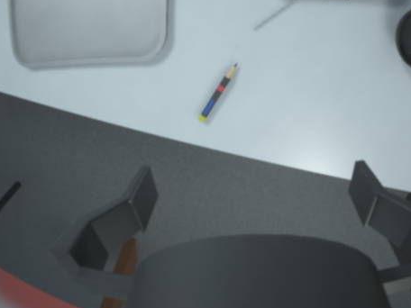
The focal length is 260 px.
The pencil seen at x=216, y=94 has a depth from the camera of 0.37 m.
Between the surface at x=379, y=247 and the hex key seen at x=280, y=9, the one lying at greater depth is the surface at x=379, y=247.
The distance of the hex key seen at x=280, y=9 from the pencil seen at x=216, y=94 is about 0.15 m.
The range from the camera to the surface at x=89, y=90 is 0.40 m.
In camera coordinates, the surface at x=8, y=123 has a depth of 1.57 m.
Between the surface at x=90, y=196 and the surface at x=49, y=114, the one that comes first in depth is the surface at x=49, y=114.
